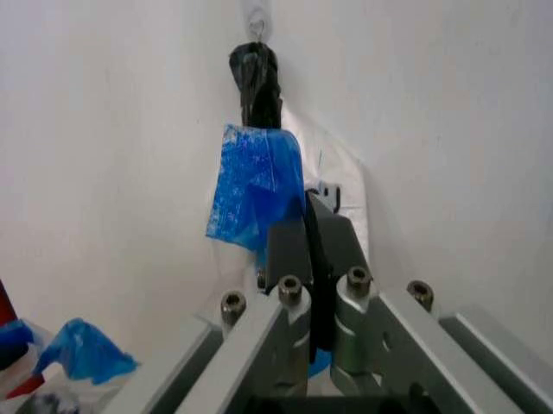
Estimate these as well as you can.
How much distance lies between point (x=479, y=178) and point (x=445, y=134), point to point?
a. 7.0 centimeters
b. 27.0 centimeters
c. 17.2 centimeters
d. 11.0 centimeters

a

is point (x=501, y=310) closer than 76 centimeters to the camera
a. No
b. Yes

b

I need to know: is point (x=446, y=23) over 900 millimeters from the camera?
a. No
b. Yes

a

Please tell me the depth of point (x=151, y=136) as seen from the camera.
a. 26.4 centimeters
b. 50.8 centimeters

b

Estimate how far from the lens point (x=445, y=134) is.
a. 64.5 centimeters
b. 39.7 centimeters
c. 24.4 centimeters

b

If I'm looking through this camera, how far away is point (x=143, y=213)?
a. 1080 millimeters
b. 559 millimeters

b

